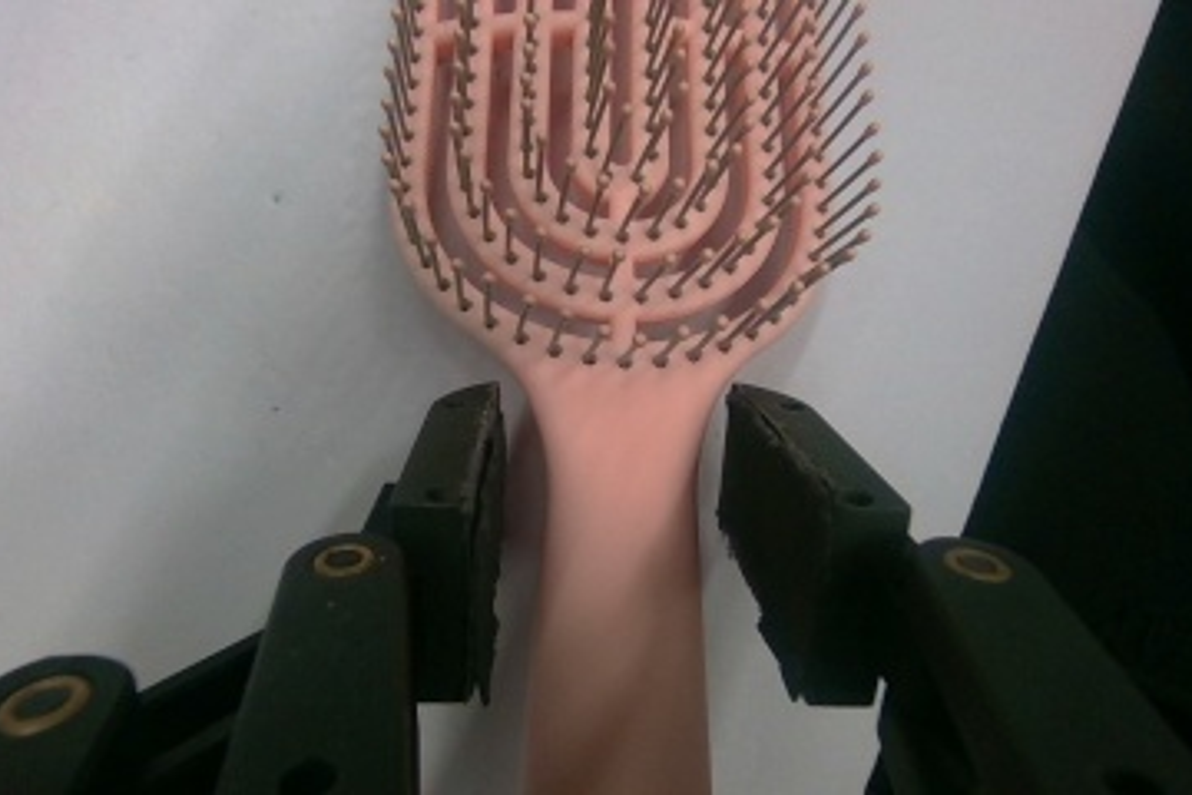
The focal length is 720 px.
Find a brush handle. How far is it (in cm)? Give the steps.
Position in the image: (617, 713)
Edges: (542, 584), (701, 586)
Span in pixels = sqrt((701 - 542)**2 + (586 - 584)**2) = 159 px
True span ~ 2.0 cm
Distance from the camera = focal length * true span / span in pixels = 720 * 2.0 / 159 = 9.1 cm
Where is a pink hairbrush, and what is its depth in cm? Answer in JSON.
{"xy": [627, 157], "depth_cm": 9.4}
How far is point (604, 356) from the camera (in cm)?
9.1
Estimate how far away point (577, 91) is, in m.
0.095
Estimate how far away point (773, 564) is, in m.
0.082
